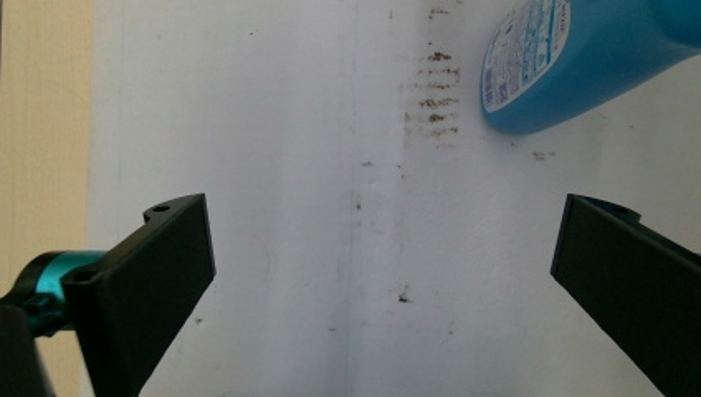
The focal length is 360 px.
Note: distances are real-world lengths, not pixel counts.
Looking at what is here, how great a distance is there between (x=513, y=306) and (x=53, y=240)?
1.217 ft

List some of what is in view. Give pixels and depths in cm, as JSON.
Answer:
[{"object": "bottle", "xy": [571, 57], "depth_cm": 15.1}]

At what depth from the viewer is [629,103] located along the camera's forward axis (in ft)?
0.853

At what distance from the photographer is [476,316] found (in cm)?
26.4

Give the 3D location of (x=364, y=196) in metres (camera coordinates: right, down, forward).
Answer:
(0.010, -0.002, 0.266)

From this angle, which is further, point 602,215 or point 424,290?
point 424,290

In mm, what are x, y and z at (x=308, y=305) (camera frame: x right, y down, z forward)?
(-32, 80, 268)

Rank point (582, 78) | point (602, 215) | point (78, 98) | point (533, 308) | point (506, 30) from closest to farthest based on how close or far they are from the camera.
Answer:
point (602, 215) → point (582, 78) → point (506, 30) → point (533, 308) → point (78, 98)

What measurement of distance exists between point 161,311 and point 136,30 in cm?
27.9

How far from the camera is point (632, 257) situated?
0.074 meters

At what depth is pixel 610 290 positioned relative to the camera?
8.0cm

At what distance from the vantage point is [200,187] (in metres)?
0.271

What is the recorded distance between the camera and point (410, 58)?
26.5 cm

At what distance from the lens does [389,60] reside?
266 millimetres

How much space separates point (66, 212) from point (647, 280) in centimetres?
37.1

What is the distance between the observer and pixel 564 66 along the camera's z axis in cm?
15.7

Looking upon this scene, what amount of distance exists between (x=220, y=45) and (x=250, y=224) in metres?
0.137

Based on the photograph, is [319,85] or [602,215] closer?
[602,215]
